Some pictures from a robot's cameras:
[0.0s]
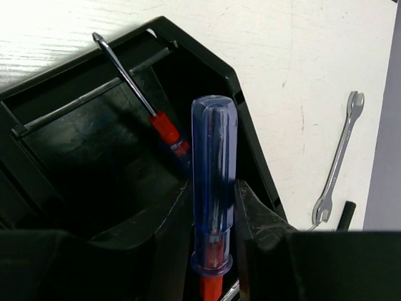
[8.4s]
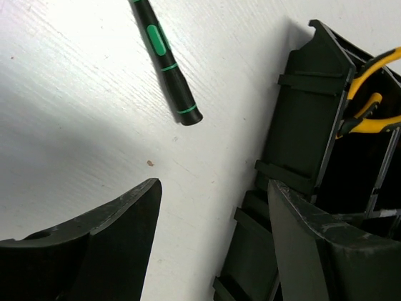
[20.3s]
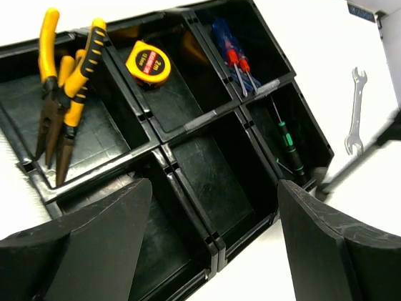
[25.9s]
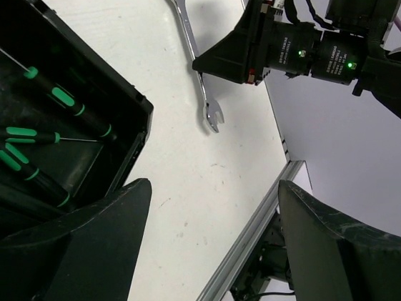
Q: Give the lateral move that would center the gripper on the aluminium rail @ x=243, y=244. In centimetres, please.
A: 4 cm right
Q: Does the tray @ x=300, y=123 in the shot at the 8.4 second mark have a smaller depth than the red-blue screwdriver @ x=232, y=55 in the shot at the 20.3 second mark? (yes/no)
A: yes
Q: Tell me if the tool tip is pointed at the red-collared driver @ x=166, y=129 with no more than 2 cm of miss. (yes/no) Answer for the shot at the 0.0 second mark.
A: no
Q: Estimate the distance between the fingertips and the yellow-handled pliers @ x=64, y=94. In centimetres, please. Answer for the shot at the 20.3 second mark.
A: roughly 22 cm
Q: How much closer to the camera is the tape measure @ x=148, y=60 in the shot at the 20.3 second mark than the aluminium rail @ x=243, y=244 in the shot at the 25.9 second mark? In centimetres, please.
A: 12 cm
